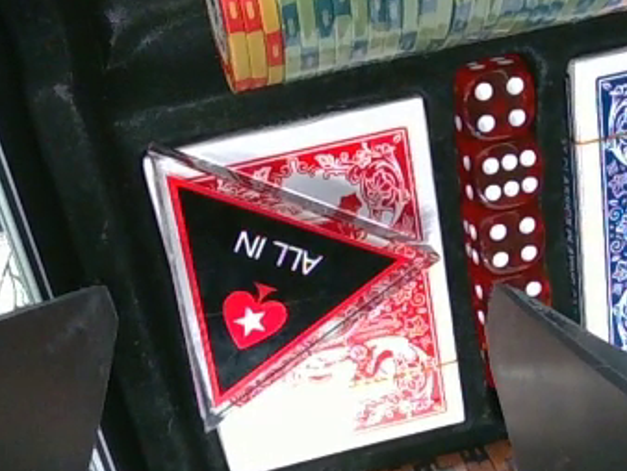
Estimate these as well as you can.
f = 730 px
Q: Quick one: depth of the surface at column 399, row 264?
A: It's 0.174 m away.
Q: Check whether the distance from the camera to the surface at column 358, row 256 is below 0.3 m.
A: Yep.
